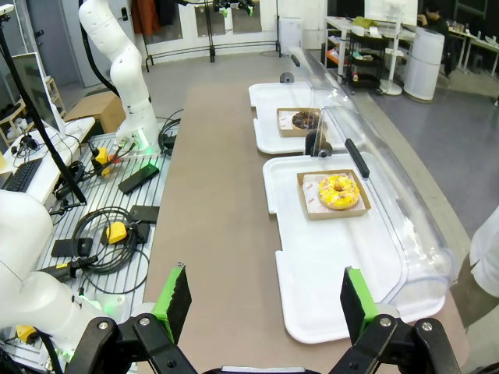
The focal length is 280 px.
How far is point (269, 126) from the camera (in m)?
0.860
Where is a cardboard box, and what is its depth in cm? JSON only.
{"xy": [288, 130], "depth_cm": 79.9}
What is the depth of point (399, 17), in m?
2.576
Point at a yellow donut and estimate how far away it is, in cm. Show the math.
Position in the image: (338, 191)
Endpoints: (319, 192), (359, 192)
Span in the image = 359 - 319 = 40 px
True span ≈ 9.1 cm
Depth = focal length × true span / span in the image = 280 × 9.1 / 40 = 63.7 cm
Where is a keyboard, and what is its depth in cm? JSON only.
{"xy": [18, 183], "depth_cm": 87.3}
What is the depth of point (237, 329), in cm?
44.1
